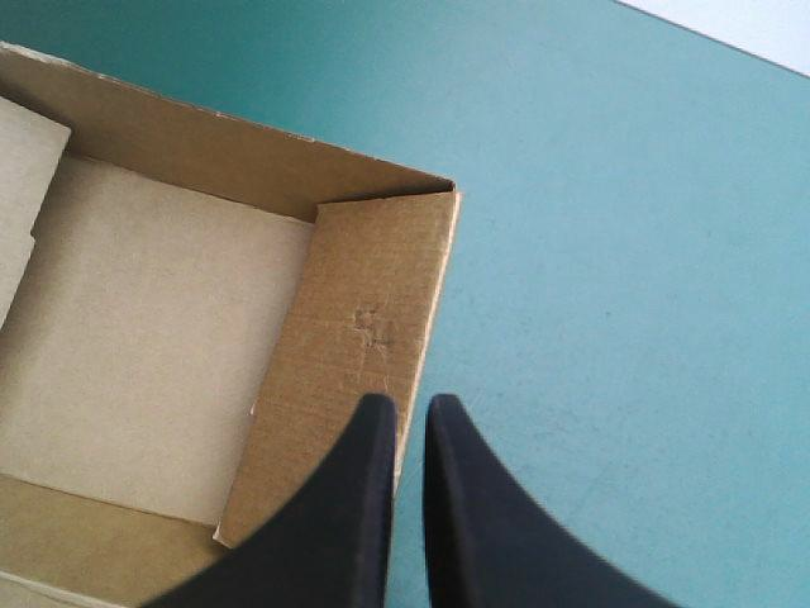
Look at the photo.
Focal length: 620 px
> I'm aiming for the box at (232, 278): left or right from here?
Left.
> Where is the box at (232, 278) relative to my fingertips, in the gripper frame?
4.0 in left, 2.3 in down, 9.3 in forward.
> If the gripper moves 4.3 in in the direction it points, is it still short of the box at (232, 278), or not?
Yes.
